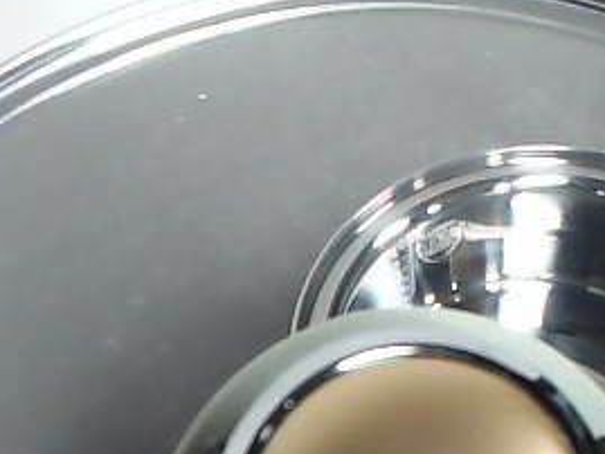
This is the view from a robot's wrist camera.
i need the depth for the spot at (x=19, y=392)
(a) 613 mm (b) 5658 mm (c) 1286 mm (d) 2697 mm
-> (a)
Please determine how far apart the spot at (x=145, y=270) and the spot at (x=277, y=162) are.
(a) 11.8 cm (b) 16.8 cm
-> (a)
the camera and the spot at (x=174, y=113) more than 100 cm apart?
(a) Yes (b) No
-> (b)
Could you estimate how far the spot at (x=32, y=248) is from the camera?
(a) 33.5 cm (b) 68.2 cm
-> (b)
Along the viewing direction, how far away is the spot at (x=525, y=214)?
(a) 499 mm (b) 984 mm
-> (a)
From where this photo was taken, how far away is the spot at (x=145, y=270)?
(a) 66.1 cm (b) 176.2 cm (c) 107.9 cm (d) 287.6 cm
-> (a)
